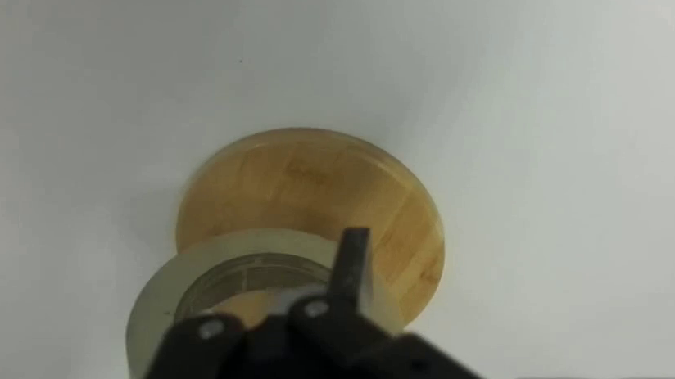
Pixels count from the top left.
What is the depth value of the spot at pixel <530, 24>, in mm? Answer in JSON.

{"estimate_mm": 286}

How far is it from the spot at pixel <488, 89> over to the spot at pixel <155, 168>, in mm? Answer in JSON.

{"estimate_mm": 196}

Give me the range from the camera to the spot at pixel <155, 168>. In mm, please. Answer in JSON.

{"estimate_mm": 363}

Taking depth into account, what's the distance between the spot at pixel <600, 138> and the spot at pixel <530, 24>, in mm? Answer in JSON.

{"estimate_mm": 76}

Find the depth of the spot at pixel <600, 138>. In mm, please. Answer in JSON.

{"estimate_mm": 312}

Tell me if the spot at pixel <592, 106> is beyond 160 mm from the camera. Answer in JSON.

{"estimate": true}

What is the distance between the camera and the spot at pixel <519, 196>, in mm? Answer in JSON.

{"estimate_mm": 337}

